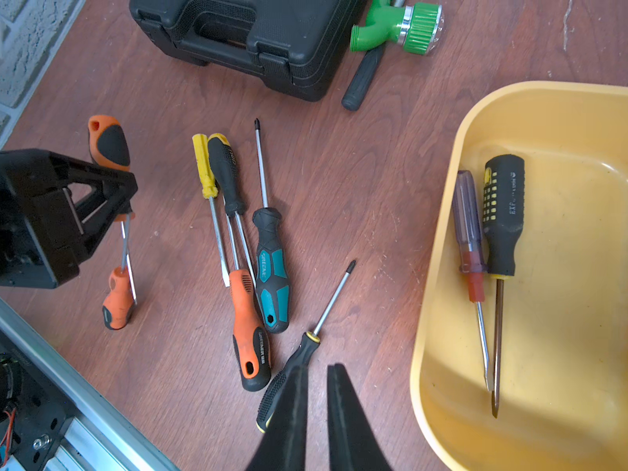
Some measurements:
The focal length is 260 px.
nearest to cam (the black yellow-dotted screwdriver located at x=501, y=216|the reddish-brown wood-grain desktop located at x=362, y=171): The black yellow-dotted screwdriver
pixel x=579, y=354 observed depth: 20 centimeters
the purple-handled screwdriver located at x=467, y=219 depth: 21 centimeters
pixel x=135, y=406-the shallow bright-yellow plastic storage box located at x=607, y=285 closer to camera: The shallow bright-yellow plastic storage box located at x=607, y=285
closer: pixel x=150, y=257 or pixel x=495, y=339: Pixel x=495, y=339
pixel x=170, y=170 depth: 31 centimeters
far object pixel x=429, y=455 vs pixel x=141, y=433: Pixel x=141, y=433
